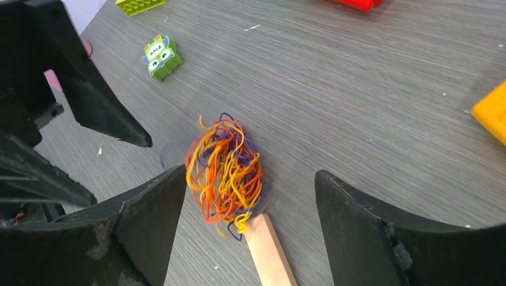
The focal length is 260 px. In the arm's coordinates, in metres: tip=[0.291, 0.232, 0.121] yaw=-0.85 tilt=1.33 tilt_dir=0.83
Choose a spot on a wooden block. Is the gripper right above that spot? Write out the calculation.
Wooden block: at (269, 258)
Where the gripper would land: (299, 205)
Offset right in the image ~ -0.027 m
Offset up in the image ~ -0.046 m
Image right, in the arm's axes = (cos(yaw), sin(yaw)) = (cos(-0.85), sin(-0.85)) = (0.660, -0.751)
Image up, in the arm's axes = (-sin(yaw), cos(yaw)) = (0.751, 0.660)
Move = offset right * image right + offset up * image up = -0.027 * (0.660, -0.751) + (-0.046) * (0.751, 0.660) = (-0.052, -0.010) m
Goal = tip + move = (0.291, 0.232) + (-0.052, -0.010) = (0.239, 0.222) m
Length of the move = sqrt((-0.052)**2 + (-0.010)**2) = 0.053 m
Lined up (within 0.02 m)? 0.053 >= 0.02, so no
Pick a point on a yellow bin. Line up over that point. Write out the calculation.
Yellow bin: at (489, 109)
Where the gripper would land: (299, 205)
Offset right in the image ~ 0.144 m
Offset up in the image ~ 0.045 m
Image right, in the arm's axes = (cos(yaw), sin(yaw)) = (cos(-0.85), sin(-0.85)) = (0.660, -0.751)
Image up, in the arm's axes = (-sin(yaw), cos(yaw)) = (0.751, 0.660)
Move = offset right * image right + offset up * image up = 0.144 * (0.660, -0.751) + 0.045 * (0.751, 0.660) = (0.129, -0.078) m
Goal = tip + move = (0.291, 0.232) + (0.129, -0.078) = (0.420, 0.154) m
Length of the move = sqrt(0.129**2 + (-0.078)**2) = 0.151 m
Already lined up (within 0.02 m)? 0.151 >= 0.02, so no
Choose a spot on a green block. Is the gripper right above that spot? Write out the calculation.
Green block: at (162, 59)
Where the gripper would land: (299, 205)
Offset right in the image ~ -0.180 m
Offset up in the image ~ 0.218 m
Image right, in the arm's axes = (cos(yaw), sin(yaw)) = (cos(-0.85), sin(-0.85)) = (0.660, -0.751)
Image up, in the arm's axes = (-sin(yaw), cos(yaw)) = (0.751, 0.660)
Move = offset right * image right + offset up * image up = -0.180 * (0.660, -0.751) + 0.218 * (0.751, 0.660) = (0.045, 0.279) m
Goal = tip + move = (0.291, 0.232) + (0.045, 0.279) = (0.336, 0.511) m
Length of the move = sqrt(0.045**2 + 0.279**2) = 0.283 m
Lined up (within 0.02 m)? 0.283 >= 0.02, so no
